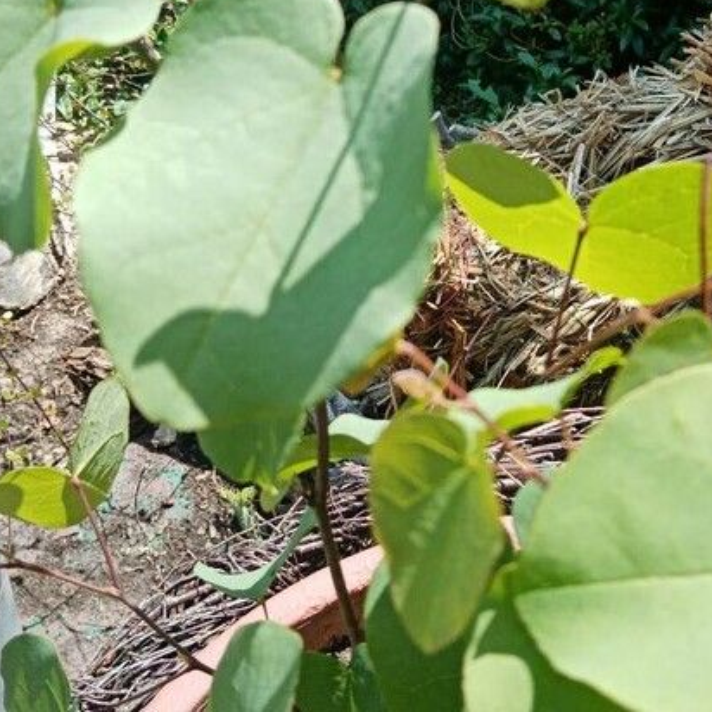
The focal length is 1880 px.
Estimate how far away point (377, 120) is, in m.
0.372
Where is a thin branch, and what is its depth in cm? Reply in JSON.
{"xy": [87, 588], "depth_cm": 56.8}
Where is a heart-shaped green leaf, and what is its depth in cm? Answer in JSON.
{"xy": [263, 209], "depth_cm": 36.7}
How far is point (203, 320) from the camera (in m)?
0.361
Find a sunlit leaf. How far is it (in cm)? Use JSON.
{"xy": [434, 524], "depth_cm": 38.9}
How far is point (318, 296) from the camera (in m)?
0.360
